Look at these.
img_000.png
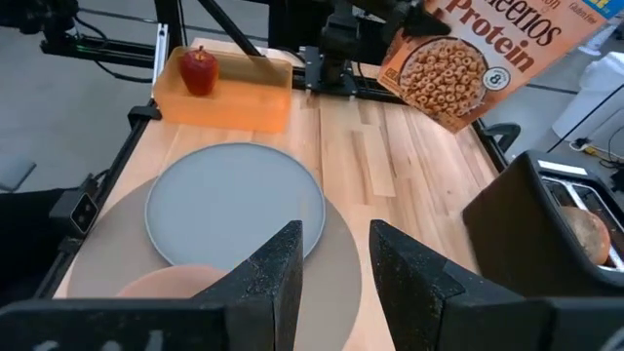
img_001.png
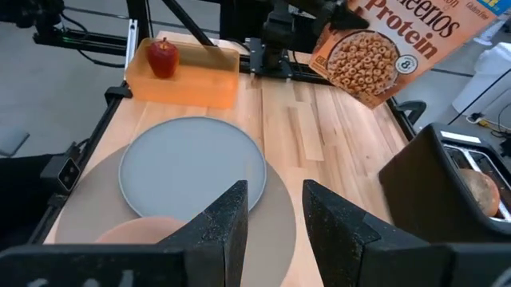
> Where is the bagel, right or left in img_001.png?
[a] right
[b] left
a
